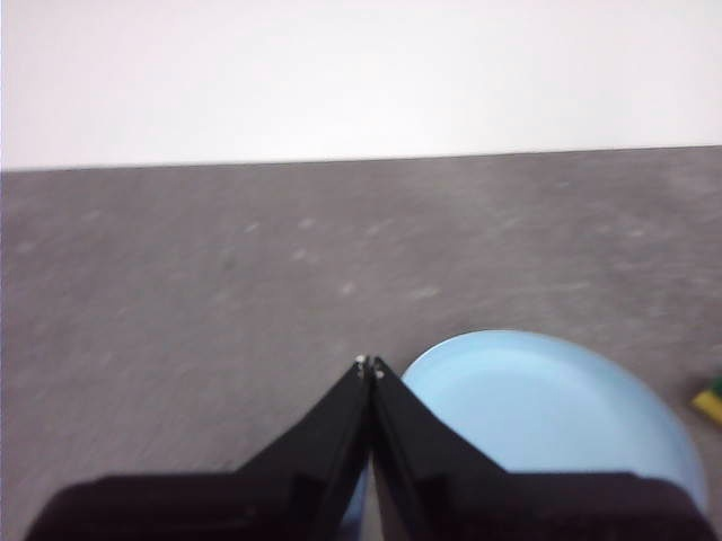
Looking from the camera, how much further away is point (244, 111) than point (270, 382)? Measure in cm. Approx. 31.5 cm.
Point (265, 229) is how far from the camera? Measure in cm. Approx. 61.2 cm.
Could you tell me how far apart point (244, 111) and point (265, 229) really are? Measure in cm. Approx. 21.8 cm.
